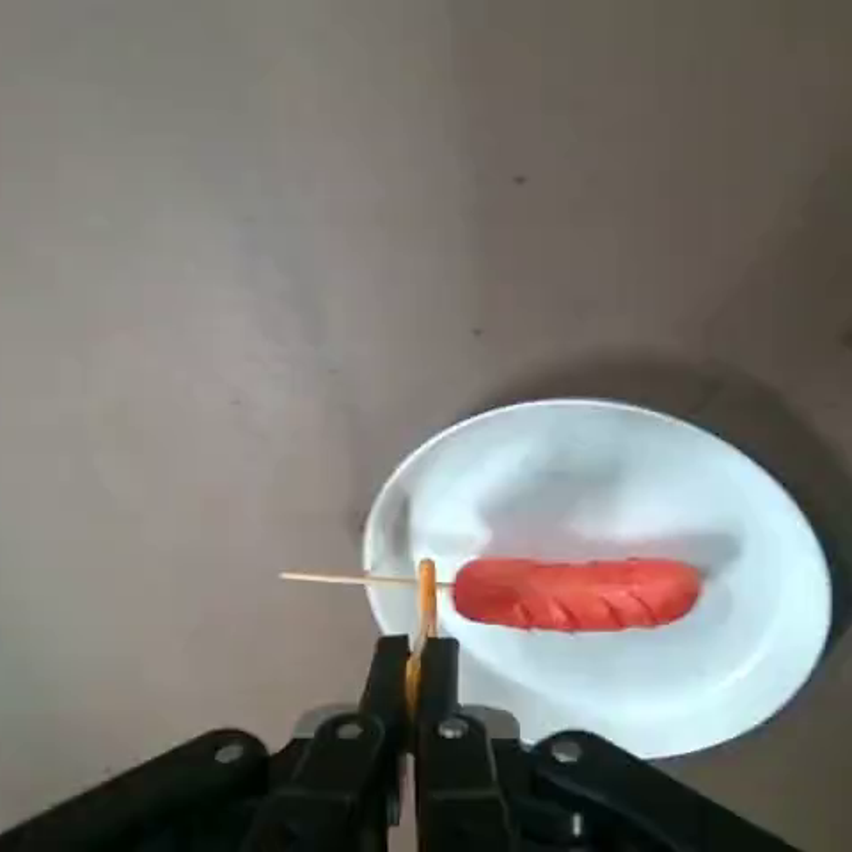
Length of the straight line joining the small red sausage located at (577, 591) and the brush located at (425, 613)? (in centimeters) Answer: 10.4
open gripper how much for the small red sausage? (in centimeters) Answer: 2.7
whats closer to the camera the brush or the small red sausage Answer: brush
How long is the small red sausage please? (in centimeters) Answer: 9.6
